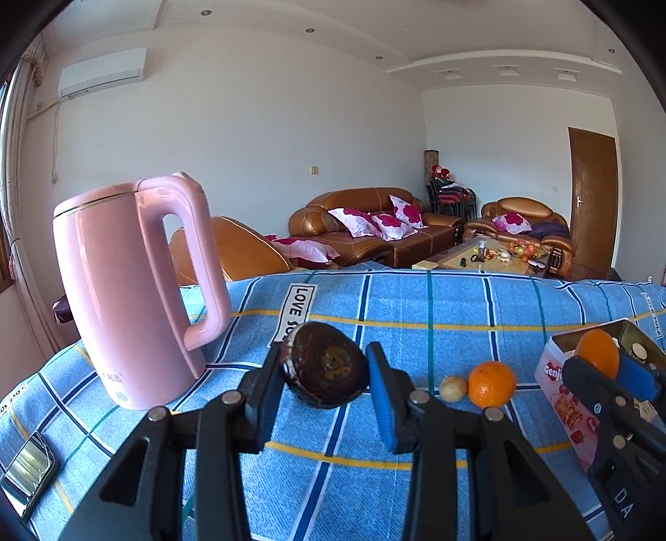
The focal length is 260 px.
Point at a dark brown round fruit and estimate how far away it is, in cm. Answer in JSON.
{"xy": [325, 371], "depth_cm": 9.8}
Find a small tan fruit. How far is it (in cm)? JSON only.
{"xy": [453, 388], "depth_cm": 18.4}
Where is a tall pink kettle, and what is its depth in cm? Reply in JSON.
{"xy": [125, 287], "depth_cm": 16.8}
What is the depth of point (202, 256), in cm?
19.7
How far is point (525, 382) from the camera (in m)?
0.19
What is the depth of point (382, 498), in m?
0.12
